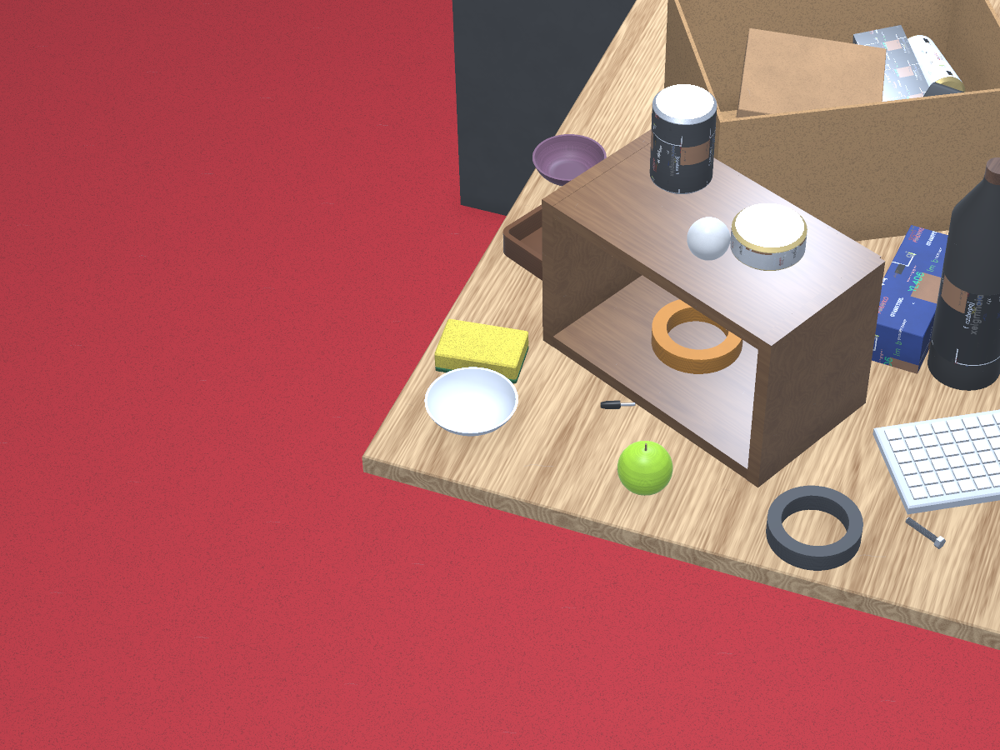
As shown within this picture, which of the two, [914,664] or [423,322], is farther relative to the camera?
[423,322]

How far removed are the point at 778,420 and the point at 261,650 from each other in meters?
1.312

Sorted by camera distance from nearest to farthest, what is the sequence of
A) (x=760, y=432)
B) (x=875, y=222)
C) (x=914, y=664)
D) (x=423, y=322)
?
(x=760, y=432) < (x=875, y=222) < (x=914, y=664) < (x=423, y=322)

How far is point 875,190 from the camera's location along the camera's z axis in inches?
109.14

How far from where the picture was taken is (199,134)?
14.682 feet

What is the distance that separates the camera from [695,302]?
7.961 feet

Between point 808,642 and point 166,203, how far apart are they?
161.2cm

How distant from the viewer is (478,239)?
4.223 m

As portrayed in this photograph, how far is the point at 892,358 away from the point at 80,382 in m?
1.802

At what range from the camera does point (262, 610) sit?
356.8 centimetres

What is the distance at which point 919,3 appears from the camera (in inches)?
116.09

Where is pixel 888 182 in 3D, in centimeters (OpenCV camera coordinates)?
(49.3, -24.4, 276.7)

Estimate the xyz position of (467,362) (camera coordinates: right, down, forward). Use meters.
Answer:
(-0.039, -0.015, 2.645)

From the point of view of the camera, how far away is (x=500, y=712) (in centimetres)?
341.2

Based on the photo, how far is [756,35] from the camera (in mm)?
2831

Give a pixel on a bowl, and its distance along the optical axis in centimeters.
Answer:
(471, 401), 262.6 centimeters

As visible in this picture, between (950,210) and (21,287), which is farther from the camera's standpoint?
(21,287)

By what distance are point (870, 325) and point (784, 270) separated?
0.139 metres
